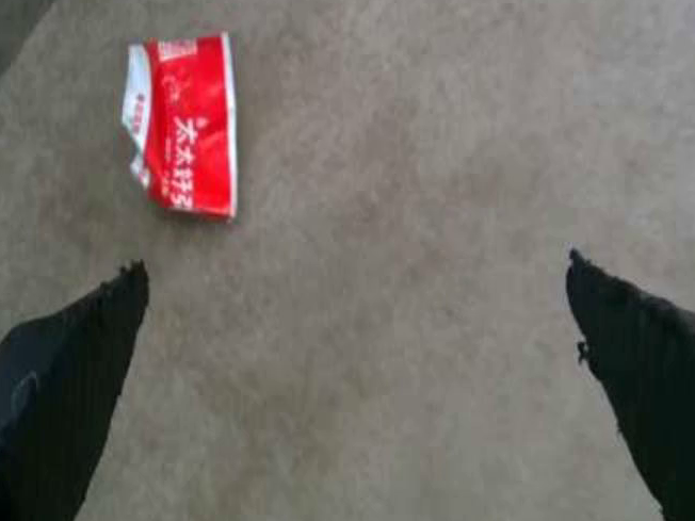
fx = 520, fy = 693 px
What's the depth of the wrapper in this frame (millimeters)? 489 millimetres
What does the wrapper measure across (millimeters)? 99 millimetres
